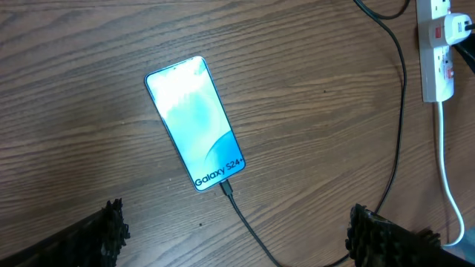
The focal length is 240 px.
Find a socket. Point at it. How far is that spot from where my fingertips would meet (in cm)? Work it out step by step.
Where the fingertips would meet: at (235, 219), depth ≈ 9.5 cm
Socket: at (438, 55), depth ≈ 43.8 cm
Ahead = object depth - fingertip depth = 43.8 - 9.5 = 34.3 cm
Right of the fingertips ≈ 36.9 cm
Down from the fingertips ≈ -17.7 cm
Distance = √(ahead² + right² + down²) = √(34.3² + 36.9² + (-17.7)²) = 53.4 cm
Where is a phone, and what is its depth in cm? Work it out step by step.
Pixel: (180, 84)
Opposite edges: (172, 65), (223, 179)
Size in pixels = √((223 - 172)² + (179 - 65)²) = 125 px
Physical size ≈ 15.7 cm
Distance = focal length · physical size / size in pixels = 240 · 15.7 / 125 = 30.1 cm
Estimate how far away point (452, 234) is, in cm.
56.5
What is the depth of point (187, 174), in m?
0.310
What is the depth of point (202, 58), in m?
0.303
